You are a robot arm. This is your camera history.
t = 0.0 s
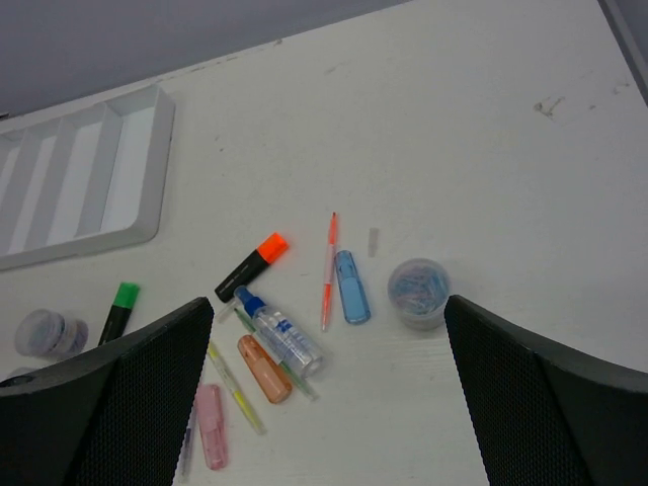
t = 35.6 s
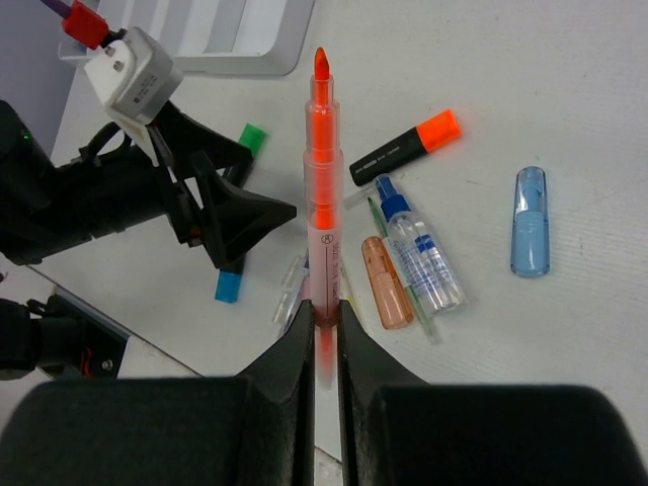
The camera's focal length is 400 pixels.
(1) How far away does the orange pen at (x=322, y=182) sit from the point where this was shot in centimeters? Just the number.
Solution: 10
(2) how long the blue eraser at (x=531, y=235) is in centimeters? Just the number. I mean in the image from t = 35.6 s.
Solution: 9
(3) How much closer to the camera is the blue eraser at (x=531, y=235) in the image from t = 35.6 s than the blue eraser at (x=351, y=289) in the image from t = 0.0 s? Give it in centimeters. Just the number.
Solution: 13
